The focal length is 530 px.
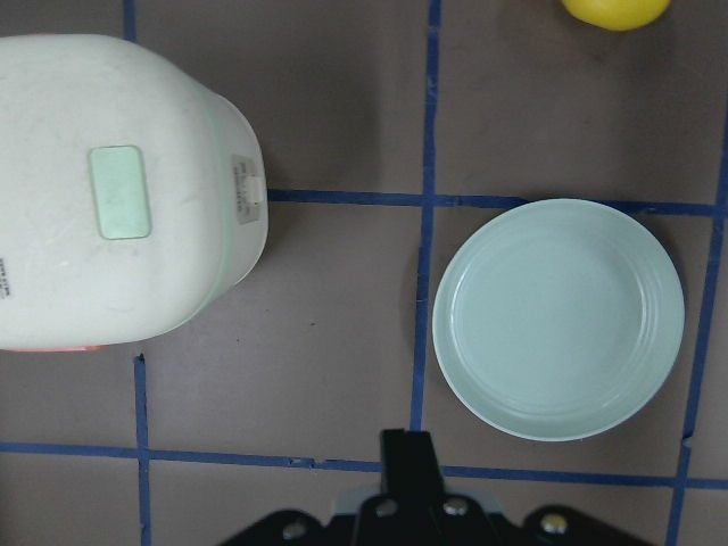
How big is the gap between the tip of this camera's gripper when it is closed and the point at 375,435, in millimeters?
327

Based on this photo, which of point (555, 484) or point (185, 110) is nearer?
point (185, 110)

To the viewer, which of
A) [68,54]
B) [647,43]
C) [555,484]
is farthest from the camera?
[555,484]

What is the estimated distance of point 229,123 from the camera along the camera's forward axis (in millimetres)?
319

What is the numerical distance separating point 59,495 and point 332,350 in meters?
0.30

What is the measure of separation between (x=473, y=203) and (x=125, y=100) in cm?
27.7

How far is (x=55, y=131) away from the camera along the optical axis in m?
0.25

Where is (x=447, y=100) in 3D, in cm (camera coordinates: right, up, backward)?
(6.2, 13.7, -42.5)

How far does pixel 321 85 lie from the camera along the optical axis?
42.7 centimetres

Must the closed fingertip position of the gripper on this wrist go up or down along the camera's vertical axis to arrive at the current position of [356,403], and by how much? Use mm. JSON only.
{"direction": "down", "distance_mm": 60}

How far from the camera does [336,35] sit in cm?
42.0

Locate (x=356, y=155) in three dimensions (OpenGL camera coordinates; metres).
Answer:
(-0.012, 0.095, -0.435)

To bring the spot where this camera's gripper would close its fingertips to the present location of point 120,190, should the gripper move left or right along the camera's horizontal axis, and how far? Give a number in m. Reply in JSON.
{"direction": "left", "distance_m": 0.134}

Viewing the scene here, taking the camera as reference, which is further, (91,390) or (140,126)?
(91,390)

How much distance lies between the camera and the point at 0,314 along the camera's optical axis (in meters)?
0.27

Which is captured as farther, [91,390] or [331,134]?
[91,390]

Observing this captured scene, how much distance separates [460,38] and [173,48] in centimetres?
23.2

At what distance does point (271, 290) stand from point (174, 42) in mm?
218

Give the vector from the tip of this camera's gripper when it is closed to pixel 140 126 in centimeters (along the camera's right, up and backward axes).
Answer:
(-12.3, 12.9, -9.6)

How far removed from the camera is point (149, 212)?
0.854ft

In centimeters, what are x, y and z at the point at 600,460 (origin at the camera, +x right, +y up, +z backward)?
(20.5, -17.1, -47.0)

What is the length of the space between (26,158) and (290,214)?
21.4 cm

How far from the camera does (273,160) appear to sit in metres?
0.44

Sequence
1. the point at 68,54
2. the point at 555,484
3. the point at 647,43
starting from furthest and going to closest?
the point at 555,484 > the point at 647,43 > the point at 68,54

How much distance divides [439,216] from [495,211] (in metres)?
0.05

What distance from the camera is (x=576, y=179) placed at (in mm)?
432

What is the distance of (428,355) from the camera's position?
461 mm
